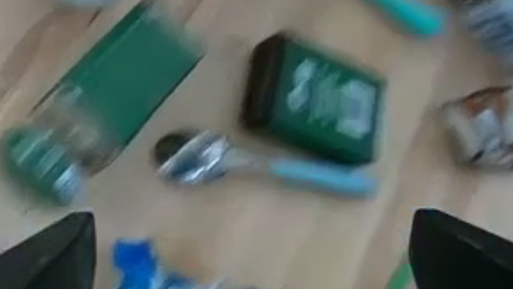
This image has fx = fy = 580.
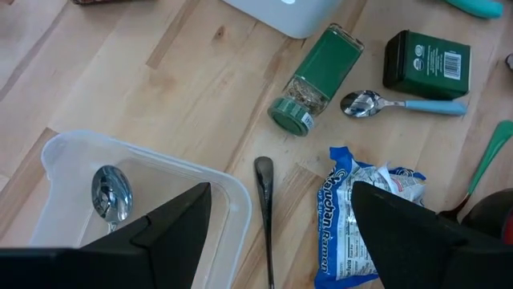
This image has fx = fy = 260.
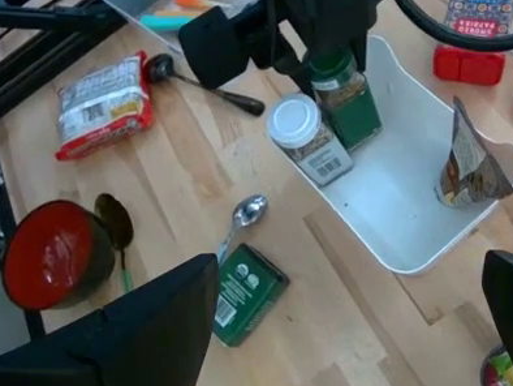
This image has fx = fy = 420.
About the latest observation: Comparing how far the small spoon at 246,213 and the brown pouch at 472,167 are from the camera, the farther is the small spoon.
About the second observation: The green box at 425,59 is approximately 4 inches in width.
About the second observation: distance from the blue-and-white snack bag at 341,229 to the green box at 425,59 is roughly 8 inches
